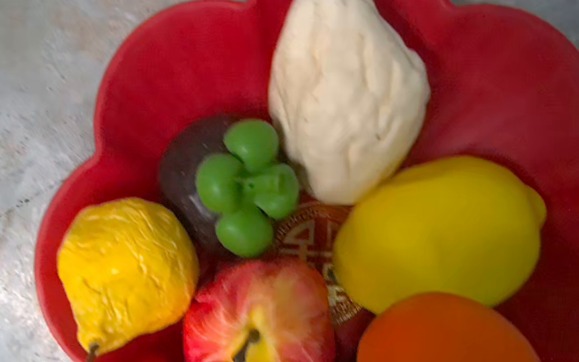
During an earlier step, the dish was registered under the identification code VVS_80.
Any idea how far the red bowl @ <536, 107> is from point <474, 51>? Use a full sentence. Between the red bowl @ <536, 107> and point <474, 51>, the distance is 3.5cm.
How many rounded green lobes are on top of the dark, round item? Four green lobes
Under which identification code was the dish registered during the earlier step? VVS_80
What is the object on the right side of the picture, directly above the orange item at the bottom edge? A yellow lemon
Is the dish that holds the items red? Yes, the dish holding the items is red.
